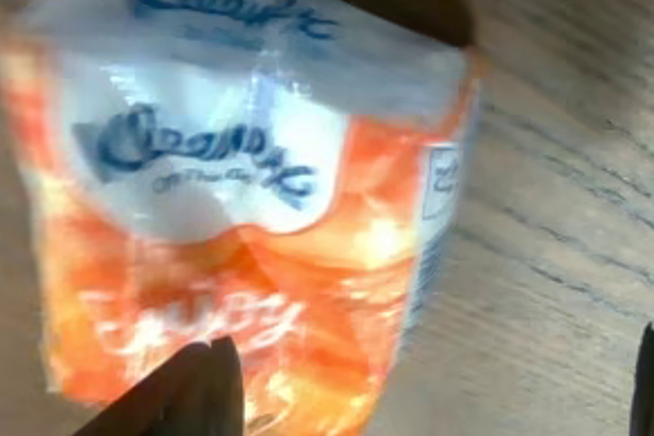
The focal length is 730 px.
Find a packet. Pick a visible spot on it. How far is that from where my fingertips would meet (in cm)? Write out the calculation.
Where the fingertips would meet: pixel (414, 388), depth ≈ 9.5 cm
Packet: pixel (239, 120), depth ≈ 8.2 cm
Ahead = object depth - fingertip depth = 8.2 - 9.5 = -1.3 cm
Right of the fingertips ≈ -2.0 cm
Down from the fingertips ≈ -3.5 cm
Total distance = √(ahead² + right² + down²) = √((-1.3)² + (-2.0)² + (-3.5)²) = 4.2 cm
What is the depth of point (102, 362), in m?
0.102
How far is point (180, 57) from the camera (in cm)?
8.1
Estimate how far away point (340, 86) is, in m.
0.082
